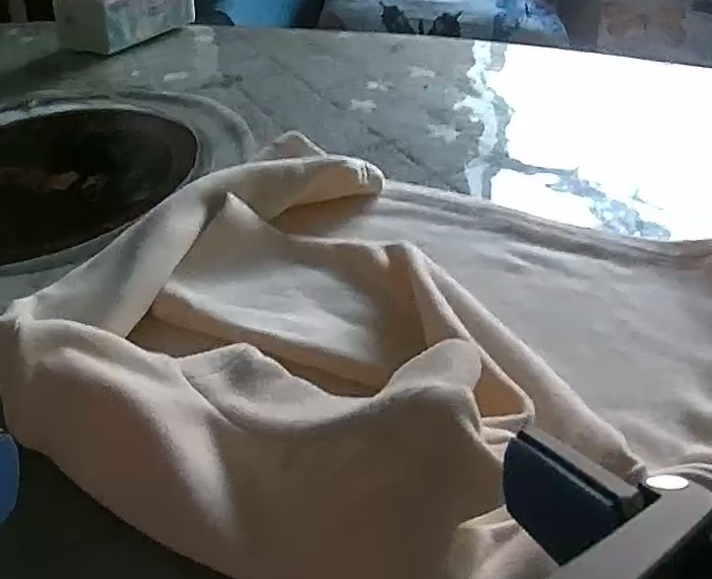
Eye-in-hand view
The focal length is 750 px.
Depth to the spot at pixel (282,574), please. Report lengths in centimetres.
20.9 cm
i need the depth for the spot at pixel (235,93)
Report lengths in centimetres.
58.3 cm
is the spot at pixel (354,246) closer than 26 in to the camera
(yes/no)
yes
